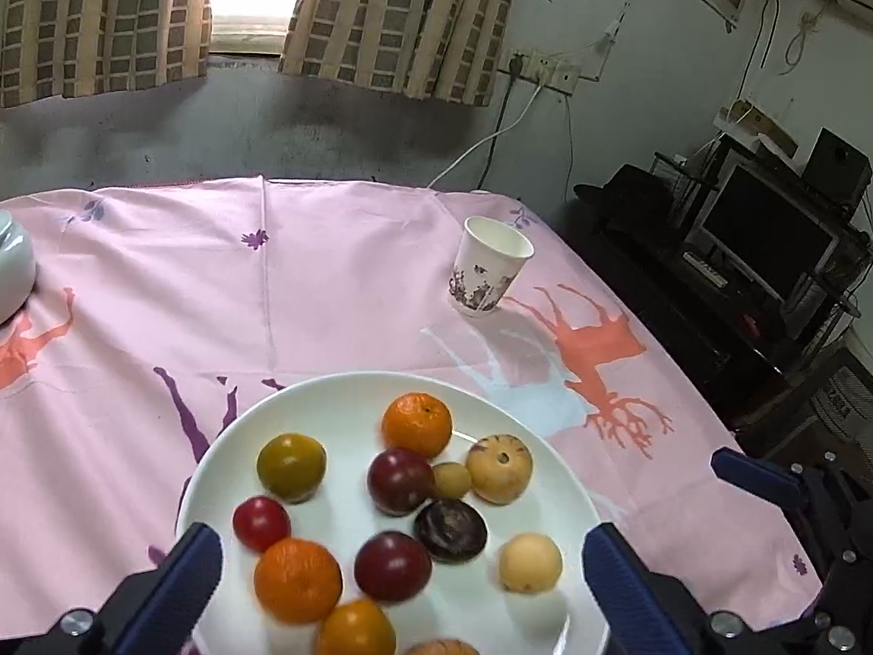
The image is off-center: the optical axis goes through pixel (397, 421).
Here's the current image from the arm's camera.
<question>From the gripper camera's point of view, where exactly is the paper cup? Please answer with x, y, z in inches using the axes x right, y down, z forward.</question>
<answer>3.4, -5.2, 15.9</answer>
